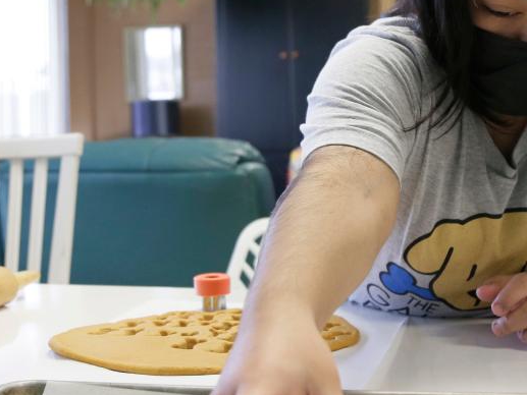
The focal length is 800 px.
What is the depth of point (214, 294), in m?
1.142
